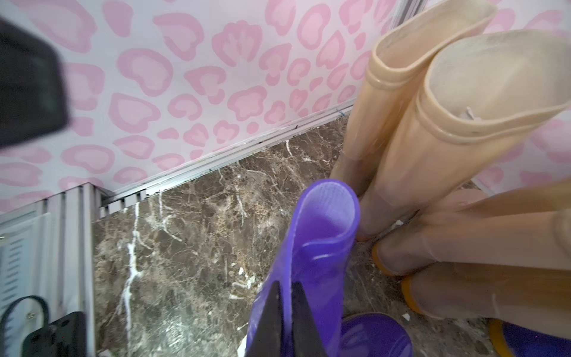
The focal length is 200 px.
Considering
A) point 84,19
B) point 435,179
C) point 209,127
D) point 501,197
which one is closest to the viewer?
point 435,179

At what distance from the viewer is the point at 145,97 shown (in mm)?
332

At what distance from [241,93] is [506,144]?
391 mm

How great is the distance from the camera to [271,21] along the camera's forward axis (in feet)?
1.10

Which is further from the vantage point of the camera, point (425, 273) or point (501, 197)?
point (425, 273)

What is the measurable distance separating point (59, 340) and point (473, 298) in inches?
19.97

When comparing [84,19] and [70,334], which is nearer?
[84,19]

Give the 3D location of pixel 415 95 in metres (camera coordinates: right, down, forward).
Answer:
(0.098, -0.058, 0.148)

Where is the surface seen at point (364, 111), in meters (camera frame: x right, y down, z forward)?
(0.076, -0.059, 0.186)

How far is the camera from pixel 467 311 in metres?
0.22

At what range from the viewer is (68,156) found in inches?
13.54

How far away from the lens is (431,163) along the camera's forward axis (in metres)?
0.15

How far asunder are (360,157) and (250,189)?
22.7 centimetres

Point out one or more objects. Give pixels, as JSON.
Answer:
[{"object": "purple boot", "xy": [321, 241]}]

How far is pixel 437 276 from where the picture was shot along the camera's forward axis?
257 mm

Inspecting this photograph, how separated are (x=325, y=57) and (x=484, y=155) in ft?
1.26

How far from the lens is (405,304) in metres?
0.31

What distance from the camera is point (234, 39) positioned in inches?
13.01
